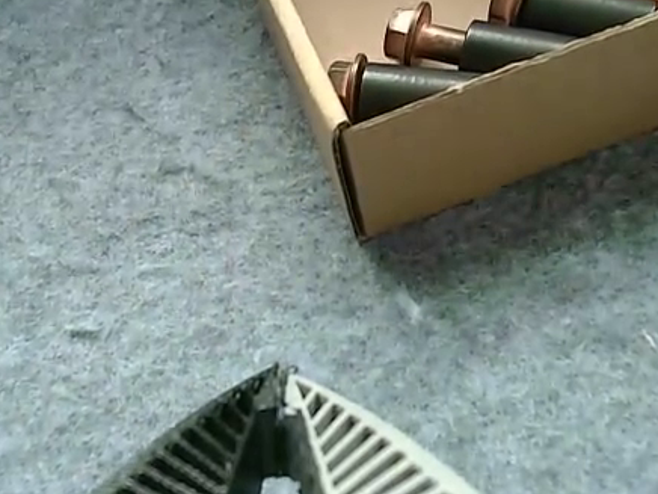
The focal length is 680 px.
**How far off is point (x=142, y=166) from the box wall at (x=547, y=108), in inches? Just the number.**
4.8

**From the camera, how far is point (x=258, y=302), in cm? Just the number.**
18.7

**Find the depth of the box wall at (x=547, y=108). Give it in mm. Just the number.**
168

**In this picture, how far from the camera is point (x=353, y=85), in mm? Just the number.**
191

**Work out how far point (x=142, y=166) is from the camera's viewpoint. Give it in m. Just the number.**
0.217

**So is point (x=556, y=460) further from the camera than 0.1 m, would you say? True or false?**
True.

